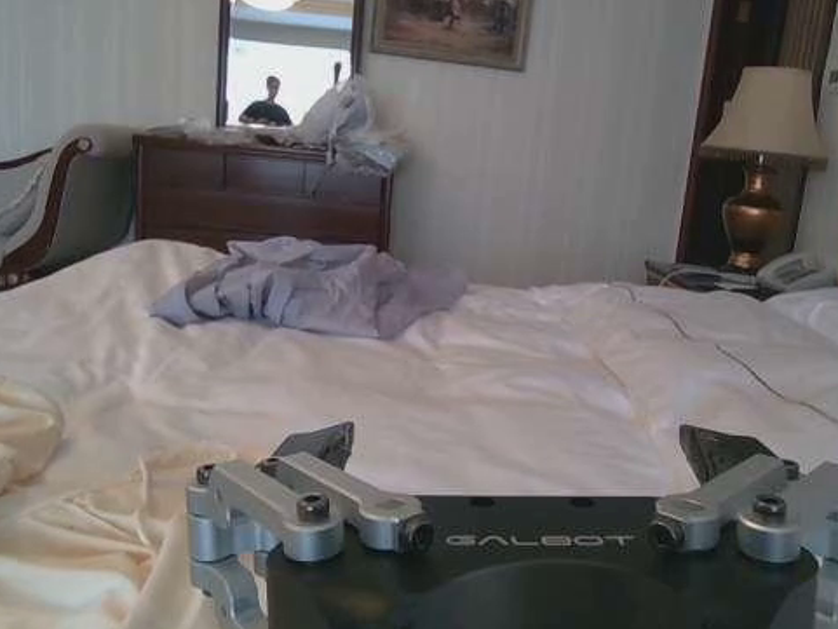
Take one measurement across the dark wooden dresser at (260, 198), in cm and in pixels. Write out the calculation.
Actual span ≈ 113.1 cm
Edge pixels: (137, 188), (389, 209)
Span in the image = sqrt((389 - 137)^2 + (209 - 188)^2) = 253 px
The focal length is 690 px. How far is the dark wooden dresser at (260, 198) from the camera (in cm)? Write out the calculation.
Depth = focal length * actual span / span in the image = 690 * 113.1 / 253 = 308.5 cm
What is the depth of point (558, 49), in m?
3.555
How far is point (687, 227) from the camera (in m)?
3.657
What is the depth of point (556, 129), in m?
3.631
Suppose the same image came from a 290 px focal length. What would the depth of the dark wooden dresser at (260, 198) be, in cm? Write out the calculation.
Depth = focal length * actual span / span in the image = 290 * 113.1 / 253 = 129.6 cm
